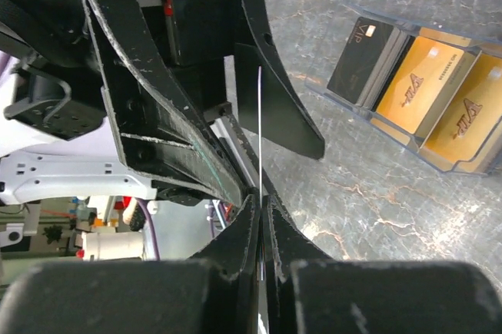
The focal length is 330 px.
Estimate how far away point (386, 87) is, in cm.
35.4
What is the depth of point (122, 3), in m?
0.146
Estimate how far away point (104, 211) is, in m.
1.449
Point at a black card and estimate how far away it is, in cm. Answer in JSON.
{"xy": [371, 31], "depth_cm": 34.9}
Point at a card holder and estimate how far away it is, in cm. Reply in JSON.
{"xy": [450, 107], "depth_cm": 28.5}
